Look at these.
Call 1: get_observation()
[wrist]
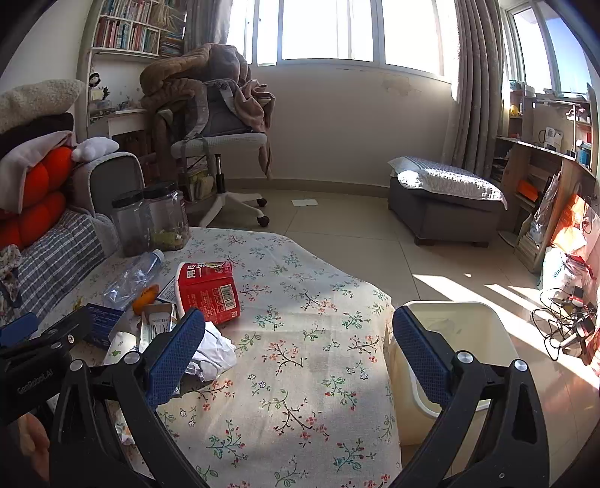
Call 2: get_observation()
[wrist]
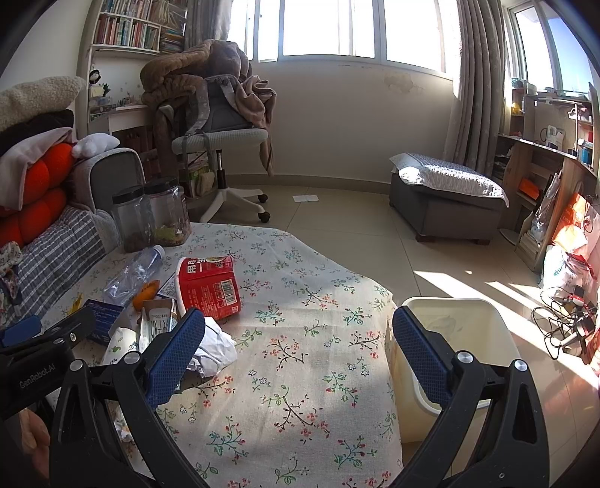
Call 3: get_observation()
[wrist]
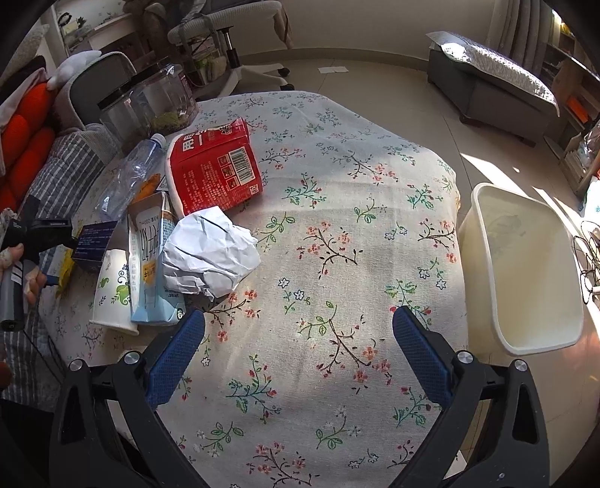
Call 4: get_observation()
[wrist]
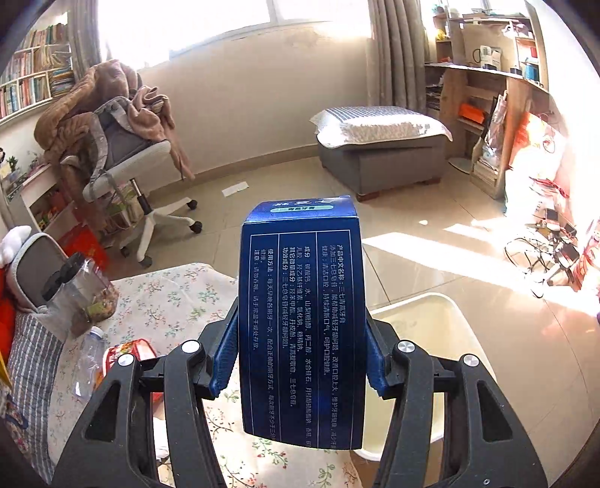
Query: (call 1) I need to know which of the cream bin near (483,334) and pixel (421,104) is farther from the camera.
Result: pixel (421,104)
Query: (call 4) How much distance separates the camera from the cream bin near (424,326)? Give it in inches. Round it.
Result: 15 inches
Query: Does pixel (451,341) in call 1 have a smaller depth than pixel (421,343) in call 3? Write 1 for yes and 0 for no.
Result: 0
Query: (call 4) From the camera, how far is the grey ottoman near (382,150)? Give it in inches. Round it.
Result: 36 inches
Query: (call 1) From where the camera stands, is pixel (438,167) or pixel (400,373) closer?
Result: pixel (400,373)
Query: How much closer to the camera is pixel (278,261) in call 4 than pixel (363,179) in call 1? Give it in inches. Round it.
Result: 65 inches
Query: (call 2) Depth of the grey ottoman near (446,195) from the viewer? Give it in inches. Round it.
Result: 37 inches
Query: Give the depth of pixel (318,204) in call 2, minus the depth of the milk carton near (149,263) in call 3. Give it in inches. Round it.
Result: 52 inches
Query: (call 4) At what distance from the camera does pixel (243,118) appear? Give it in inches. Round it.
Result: 57 inches
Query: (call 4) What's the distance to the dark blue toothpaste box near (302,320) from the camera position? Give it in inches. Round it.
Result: 4 inches
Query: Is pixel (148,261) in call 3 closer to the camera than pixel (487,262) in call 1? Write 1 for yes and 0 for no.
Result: 1
